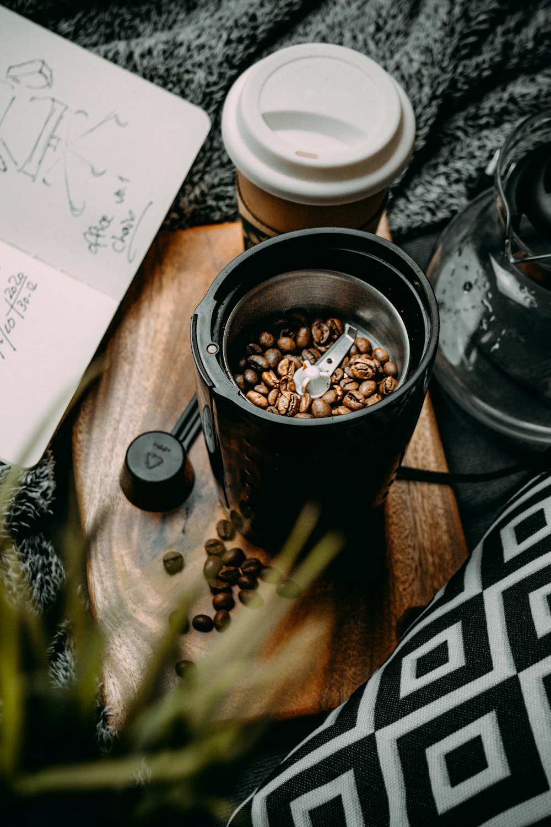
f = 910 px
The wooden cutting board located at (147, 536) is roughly 21 cm across.
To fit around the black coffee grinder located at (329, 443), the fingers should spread 9 cm.
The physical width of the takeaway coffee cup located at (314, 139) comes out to 8 cm.
